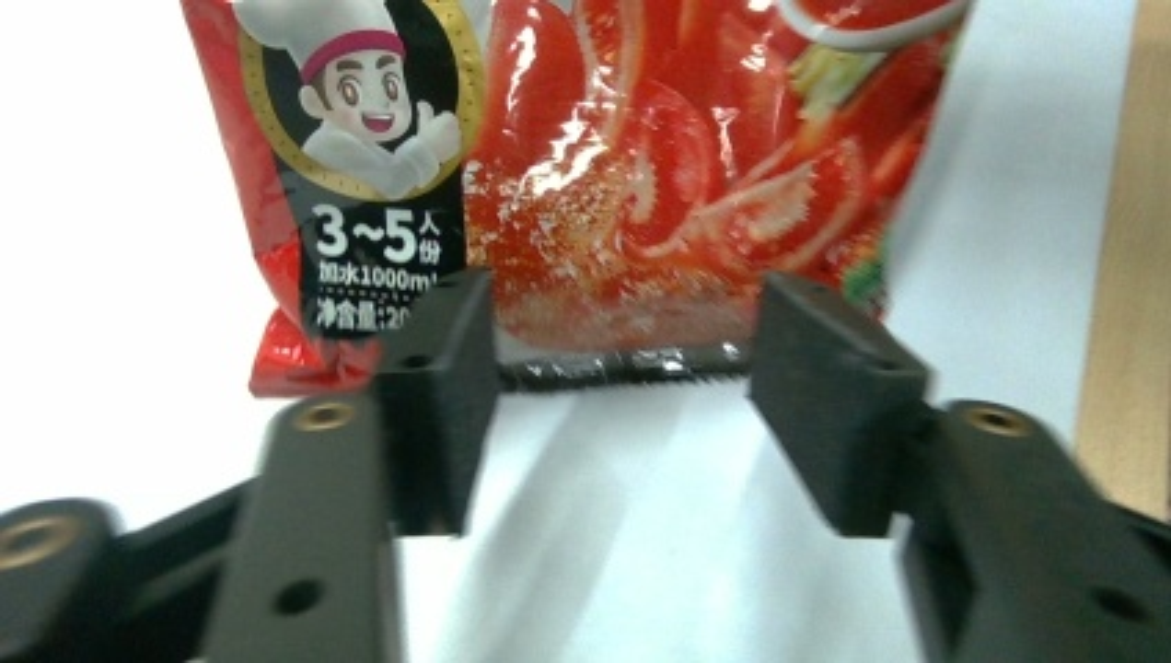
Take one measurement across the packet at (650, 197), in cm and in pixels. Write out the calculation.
True size ≈ 14.3 cm
Endpoints: (241, 197), (898, 197)
Size in the image = 898 - 241 = 657 px
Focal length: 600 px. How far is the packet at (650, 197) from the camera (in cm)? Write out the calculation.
Distance = focal length × true size / size in the image = 600 × 14.3 / 657 = 13.1 cm
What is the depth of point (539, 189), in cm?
12.5
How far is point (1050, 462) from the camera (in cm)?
6.5
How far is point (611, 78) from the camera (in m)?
0.121
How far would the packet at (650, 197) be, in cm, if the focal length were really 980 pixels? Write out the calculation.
Distance = focal length × true size / size in the image = 980 × 14.3 / 657 = 21.3 cm
